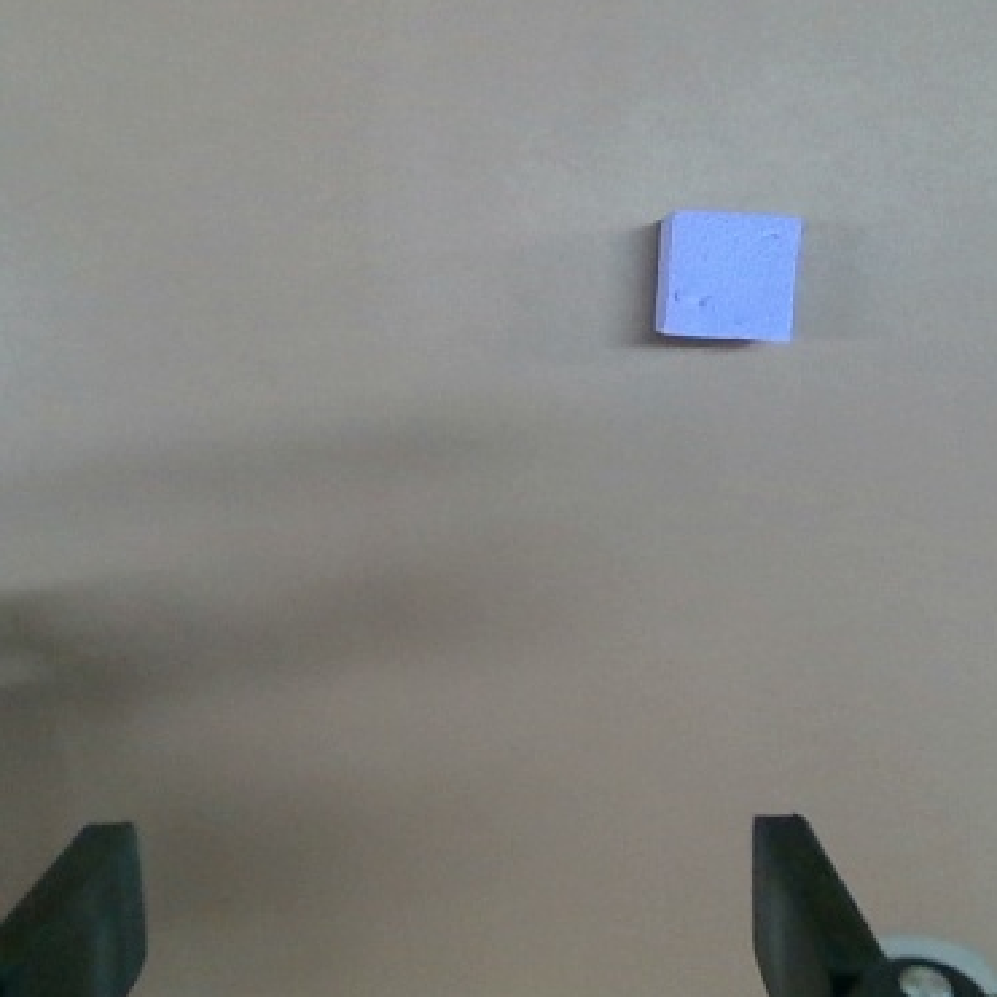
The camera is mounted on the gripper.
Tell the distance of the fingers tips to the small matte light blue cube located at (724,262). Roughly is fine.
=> 38 centimetres
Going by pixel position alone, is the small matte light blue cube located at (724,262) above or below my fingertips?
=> above
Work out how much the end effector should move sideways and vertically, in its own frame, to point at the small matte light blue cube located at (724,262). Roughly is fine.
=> right: 11 centimetres, up: 11 centimetres
